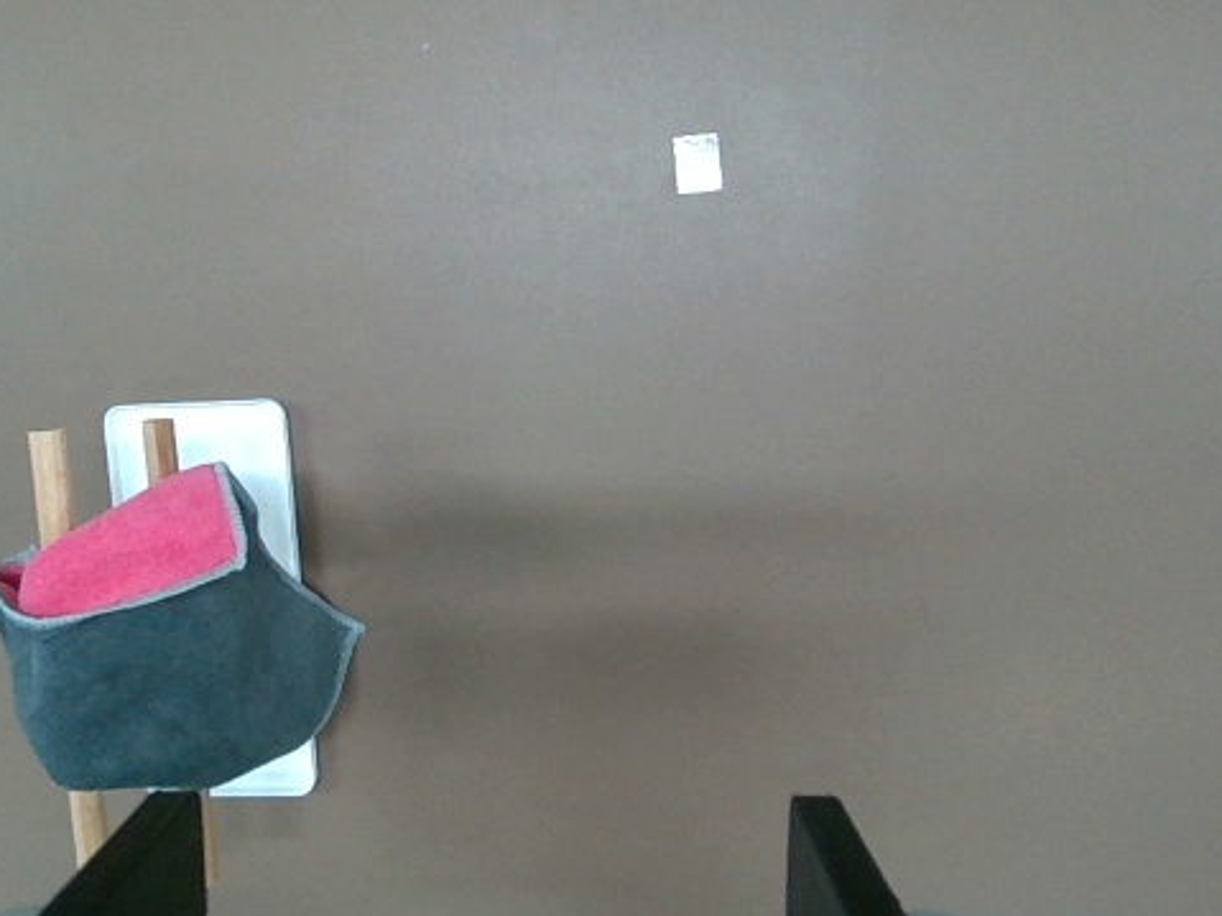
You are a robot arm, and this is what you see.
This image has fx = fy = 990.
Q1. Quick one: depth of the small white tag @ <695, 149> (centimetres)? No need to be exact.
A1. 54 cm

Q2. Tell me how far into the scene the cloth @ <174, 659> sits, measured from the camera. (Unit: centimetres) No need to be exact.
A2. 47 cm

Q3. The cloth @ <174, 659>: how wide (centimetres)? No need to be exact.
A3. 15 cm

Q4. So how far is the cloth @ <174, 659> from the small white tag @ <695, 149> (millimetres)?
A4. 374 mm

